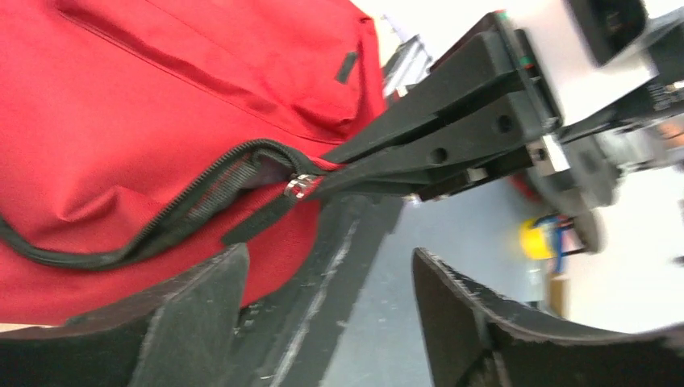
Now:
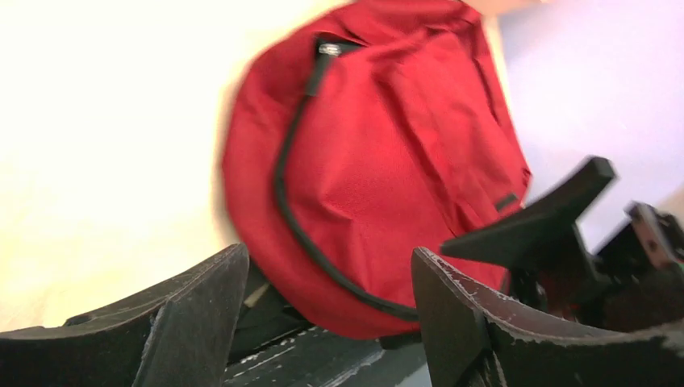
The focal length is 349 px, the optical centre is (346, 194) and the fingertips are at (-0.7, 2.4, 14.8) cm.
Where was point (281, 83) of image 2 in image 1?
out of view
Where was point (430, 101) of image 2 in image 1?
[161, 3]
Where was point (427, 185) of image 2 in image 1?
[233, 104]
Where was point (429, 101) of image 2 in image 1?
[160, 3]
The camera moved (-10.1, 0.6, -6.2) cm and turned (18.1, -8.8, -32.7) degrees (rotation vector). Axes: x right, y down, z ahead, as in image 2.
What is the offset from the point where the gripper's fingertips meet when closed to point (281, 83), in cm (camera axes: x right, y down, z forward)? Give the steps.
In image 1: out of view, so can't triangulate
Estimated depth: about 29.5 cm
Right of the camera = (x - centre x) * depth / focal length = (281 - 346) * 29.5 / 349 = -5.5 cm
Down from the camera = (y - centre y) * depth / focal length = (83 - 194) * 29.5 / 349 = -9.4 cm
From the fingertips = (right, down, depth) - fingertips = (-5.5, -9.4, 29.5) - (-0.7, 2.4, 14.8) = (-4.8, -11.8, 14.7) cm
Between the fingers? no
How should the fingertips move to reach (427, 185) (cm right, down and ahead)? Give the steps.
In image 1: (233, 104)
Lens distortion: small
With the camera's turn undone = (233, 104) rotated by (-18.1, 8.8, 32.7) degrees = (323, 183)
Shift in x = 323 - 427 = -104 px
Pixels from centre = 323 - 346 = -23 px
Depth = (focal length * move right - pixels from centre * move ahead) / shift = (349 * (-10.1) - (-23) * (-6.2)) / (-104) = (-3524.9 - 142.6) / (-104) = -3667.5 / (-104) = 35.3 cm
Right of the camera = (x - centre x) * depth / focal length = (427 - 346) * 35.3 / 349 = 8.2 cm
Down from the camera = (y - centre y) * depth / focal length = (185 - 194) * 35.3 / 349 = -0.9 cm
From the fingertips = (right, down, depth) - fingertips = (8.2, -0.9, 35.3) - (-0.7, 2.4, 14.8) = (8.9, -3.3, 20.5) cm
Between the fingers? no
